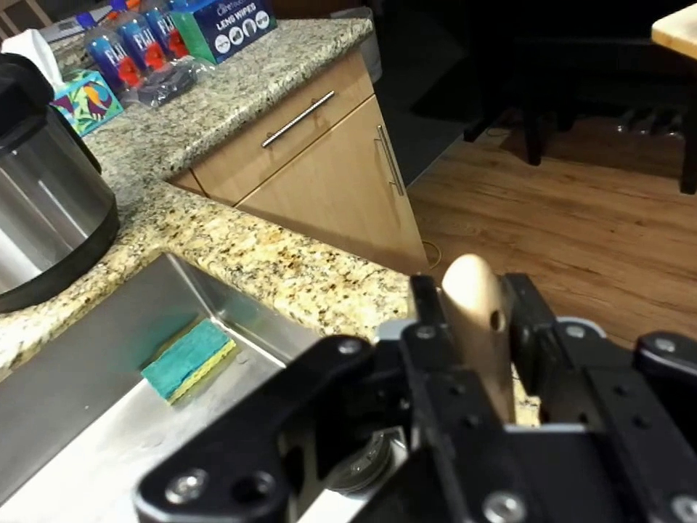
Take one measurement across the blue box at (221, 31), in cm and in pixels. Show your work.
True size: about 18.9 cm
Edges: (179, 31), (268, 31)
Size in pixels = 268 - 179 = 89 px
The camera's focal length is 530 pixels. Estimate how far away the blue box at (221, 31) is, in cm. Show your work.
Depth = focal length * true size / size in pixels = 530 * 18.9 / 89 = 112.6 cm
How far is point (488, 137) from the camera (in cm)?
213.5
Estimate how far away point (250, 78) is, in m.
1.040
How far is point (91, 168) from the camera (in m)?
0.705
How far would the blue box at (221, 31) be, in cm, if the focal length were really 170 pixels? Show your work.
Depth = focal length * true size / size in pixels = 170 * 18.9 / 89 = 36.1 cm
